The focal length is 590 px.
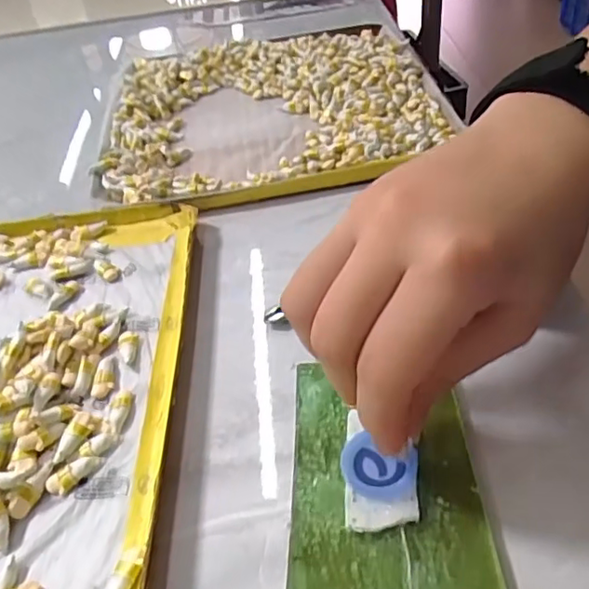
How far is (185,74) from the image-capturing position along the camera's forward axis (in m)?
0.480

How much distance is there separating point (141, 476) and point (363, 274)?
0.121 m

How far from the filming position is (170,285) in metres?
0.306

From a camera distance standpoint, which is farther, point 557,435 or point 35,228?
point 35,228

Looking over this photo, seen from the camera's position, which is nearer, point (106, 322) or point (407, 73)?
point (106, 322)

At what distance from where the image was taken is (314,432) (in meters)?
0.231

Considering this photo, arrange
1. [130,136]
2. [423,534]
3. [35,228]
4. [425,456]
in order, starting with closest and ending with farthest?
1. [423,534]
2. [425,456]
3. [35,228]
4. [130,136]

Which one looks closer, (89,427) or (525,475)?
(525,475)

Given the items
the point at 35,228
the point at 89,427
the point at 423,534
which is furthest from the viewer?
the point at 35,228

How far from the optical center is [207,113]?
1.477 feet

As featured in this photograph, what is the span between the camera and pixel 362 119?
40.3cm

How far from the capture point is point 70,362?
270mm

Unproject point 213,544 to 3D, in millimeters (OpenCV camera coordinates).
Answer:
(-28, 87, 207)

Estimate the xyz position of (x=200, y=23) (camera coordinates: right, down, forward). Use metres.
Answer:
(-0.096, -0.278, 0.602)

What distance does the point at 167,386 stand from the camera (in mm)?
258

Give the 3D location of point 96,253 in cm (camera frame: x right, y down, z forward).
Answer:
(-10.9, -2.3, 32.9)

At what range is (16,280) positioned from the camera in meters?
0.327

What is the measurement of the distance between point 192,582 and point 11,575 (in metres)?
0.061

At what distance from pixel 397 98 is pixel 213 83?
0.160m

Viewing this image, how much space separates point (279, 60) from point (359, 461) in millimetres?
373

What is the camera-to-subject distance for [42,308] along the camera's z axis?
0.996 ft

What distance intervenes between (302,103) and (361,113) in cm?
5.0

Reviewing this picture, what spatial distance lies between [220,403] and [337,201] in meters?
0.152
